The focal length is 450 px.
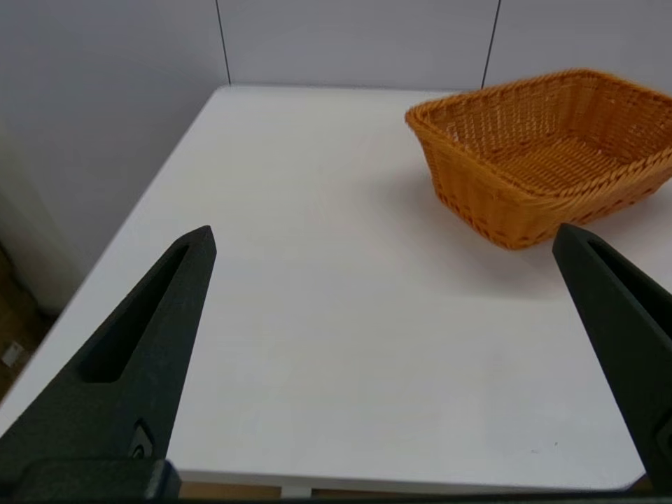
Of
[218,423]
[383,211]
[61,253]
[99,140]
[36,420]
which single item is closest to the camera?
[36,420]

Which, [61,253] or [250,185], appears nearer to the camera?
[250,185]

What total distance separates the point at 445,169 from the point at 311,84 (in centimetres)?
36.6

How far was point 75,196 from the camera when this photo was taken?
93.8 cm

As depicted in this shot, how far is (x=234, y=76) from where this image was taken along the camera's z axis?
0.716m

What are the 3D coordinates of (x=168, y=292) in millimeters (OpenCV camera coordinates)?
(-35, 8, 96)

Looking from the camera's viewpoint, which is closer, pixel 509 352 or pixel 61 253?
pixel 509 352

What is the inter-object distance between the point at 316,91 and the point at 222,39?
15.6cm

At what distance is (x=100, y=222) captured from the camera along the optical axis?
38.71 inches

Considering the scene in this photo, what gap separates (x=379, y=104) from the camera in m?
0.660

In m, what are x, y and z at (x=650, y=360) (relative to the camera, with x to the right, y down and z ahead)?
(0.059, 0.020, 0.081)

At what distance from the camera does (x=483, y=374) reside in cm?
31.9

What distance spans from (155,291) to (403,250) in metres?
0.339

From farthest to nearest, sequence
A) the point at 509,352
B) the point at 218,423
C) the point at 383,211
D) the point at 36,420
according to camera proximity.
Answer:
the point at 383,211
the point at 509,352
the point at 218,423
the point at 36,420

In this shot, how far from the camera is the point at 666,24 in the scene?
0.619m

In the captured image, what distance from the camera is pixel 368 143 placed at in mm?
574

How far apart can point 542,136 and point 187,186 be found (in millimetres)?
443

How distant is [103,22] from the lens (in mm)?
686

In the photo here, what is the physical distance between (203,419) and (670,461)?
27.4cm

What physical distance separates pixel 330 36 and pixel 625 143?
16.59 inches

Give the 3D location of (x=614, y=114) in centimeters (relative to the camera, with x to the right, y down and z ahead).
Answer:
(33.5, -16.5, 52.4)

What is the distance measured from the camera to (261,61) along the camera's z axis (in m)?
0.694
